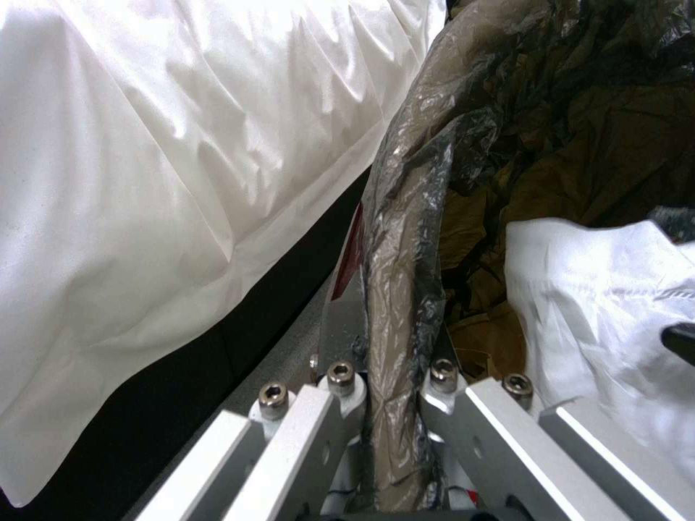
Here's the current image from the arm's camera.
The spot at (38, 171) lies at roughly 17 cm from the camera.
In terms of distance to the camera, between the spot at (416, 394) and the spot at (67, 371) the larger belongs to the spot at (67, 371).
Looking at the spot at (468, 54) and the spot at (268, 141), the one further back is the spot at (268, 141).
